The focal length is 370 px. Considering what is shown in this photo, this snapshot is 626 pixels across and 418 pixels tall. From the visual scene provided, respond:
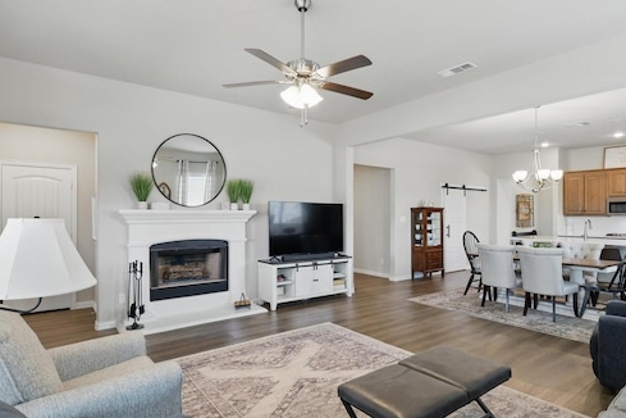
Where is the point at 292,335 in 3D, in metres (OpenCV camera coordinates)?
(-0.23, 1.44, 4.23)

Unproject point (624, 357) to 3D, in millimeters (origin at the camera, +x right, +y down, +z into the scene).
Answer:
(2305, 1096, 2670)

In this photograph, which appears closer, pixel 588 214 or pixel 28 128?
pixel 28 128

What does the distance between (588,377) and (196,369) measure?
3.36 m

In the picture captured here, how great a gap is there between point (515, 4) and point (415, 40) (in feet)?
2.86

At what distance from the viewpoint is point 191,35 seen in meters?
3.47

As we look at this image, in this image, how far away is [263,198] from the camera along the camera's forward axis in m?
5.86

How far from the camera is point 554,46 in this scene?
11.6 feet

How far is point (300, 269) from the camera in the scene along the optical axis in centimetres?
568

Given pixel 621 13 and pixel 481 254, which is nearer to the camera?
pixel 621 13

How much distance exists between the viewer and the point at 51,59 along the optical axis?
408 centimetres

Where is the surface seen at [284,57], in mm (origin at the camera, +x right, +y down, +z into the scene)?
(-286, -1565, 3895)

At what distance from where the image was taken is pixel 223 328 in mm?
4512

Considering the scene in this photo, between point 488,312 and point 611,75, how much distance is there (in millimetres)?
3171

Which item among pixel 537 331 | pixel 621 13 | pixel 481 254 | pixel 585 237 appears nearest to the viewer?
pixel 621 13

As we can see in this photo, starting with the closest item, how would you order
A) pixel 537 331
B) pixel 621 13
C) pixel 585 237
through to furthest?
pixel 621 13 < pixel 537 331 < pixel 585 237

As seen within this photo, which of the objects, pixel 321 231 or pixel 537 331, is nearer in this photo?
pixel 537 331

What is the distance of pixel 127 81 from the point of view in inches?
185

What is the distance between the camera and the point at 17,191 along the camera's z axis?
5.37 metres

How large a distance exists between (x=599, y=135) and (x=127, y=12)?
26.9 ft

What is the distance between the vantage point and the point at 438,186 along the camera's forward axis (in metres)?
8.59

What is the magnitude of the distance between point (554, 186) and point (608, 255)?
9.58 ft

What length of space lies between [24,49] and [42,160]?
219 centimetres
